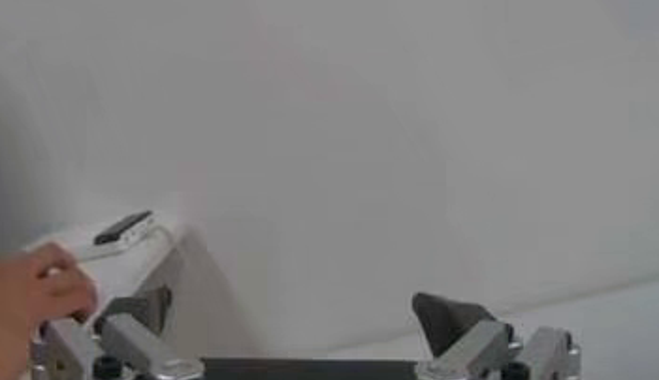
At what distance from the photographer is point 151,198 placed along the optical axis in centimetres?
72.7

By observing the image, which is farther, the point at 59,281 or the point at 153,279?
the point at 153,279

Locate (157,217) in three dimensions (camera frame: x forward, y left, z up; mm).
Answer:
(714, 203, -32)

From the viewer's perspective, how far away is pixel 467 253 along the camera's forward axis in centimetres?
70.5

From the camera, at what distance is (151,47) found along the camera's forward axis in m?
0.682

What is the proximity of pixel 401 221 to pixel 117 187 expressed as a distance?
0.338 metres

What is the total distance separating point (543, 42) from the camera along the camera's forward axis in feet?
2.105

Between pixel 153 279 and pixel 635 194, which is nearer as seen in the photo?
pixel 635 194

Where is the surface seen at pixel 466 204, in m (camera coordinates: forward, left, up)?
(0.692, -0.146, -0.014)

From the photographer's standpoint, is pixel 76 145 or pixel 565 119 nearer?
pixel 565 119

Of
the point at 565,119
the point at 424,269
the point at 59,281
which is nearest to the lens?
the point at 59,281

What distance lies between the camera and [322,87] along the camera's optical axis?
26.51 inches

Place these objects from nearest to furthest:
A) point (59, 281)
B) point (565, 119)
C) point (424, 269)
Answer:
point (59, 281), point (565, 119), point (424, 269)

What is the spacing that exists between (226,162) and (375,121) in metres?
0.175

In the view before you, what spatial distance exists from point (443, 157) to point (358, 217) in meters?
0.115

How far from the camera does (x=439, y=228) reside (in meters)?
0.701

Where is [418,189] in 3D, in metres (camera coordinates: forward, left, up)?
(0.692, -0.096, 0.002)

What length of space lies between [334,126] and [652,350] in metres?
0.364

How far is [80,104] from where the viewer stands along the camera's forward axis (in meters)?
0.707

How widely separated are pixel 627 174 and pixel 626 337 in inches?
6.58

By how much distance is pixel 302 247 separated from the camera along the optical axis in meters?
0.722

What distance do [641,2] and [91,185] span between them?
2.066 feet

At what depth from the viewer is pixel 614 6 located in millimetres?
627
